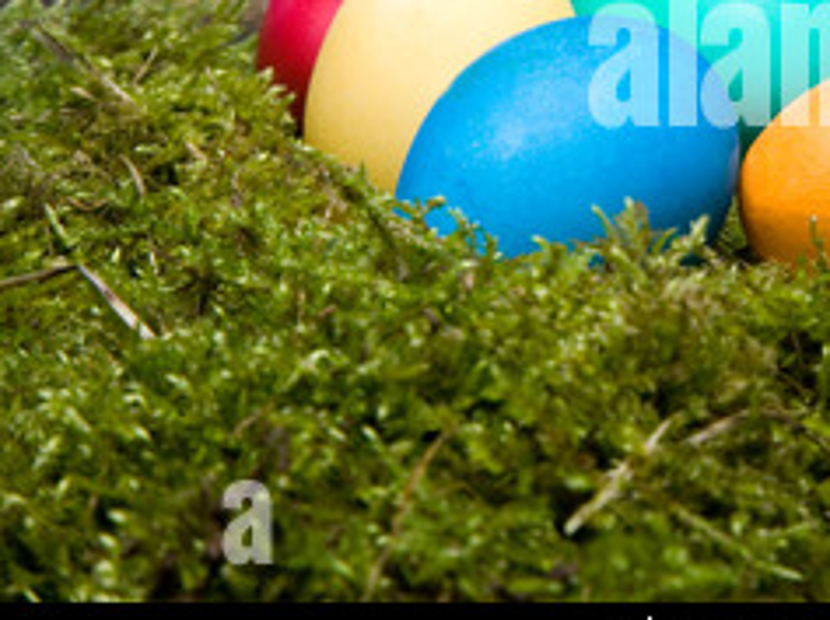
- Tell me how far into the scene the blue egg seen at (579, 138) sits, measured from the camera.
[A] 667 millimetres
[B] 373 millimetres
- [B]
